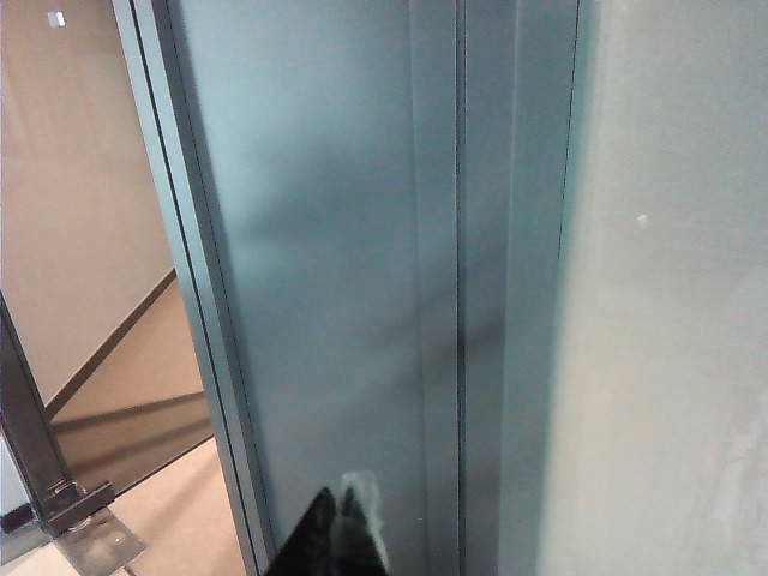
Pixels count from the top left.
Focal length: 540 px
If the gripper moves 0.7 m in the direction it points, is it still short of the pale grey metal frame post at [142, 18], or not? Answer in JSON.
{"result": false}

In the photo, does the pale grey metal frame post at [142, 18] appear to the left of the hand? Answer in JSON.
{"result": true}

